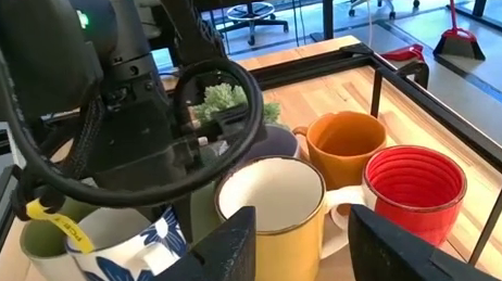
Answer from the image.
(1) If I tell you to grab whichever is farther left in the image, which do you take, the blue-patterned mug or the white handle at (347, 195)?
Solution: The blue-patterned mug
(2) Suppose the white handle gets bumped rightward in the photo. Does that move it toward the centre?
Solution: No
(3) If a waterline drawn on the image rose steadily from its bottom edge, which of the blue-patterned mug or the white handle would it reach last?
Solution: The white handle
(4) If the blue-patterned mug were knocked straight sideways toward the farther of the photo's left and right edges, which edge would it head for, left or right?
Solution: Right
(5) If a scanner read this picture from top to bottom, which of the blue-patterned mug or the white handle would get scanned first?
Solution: The white handle
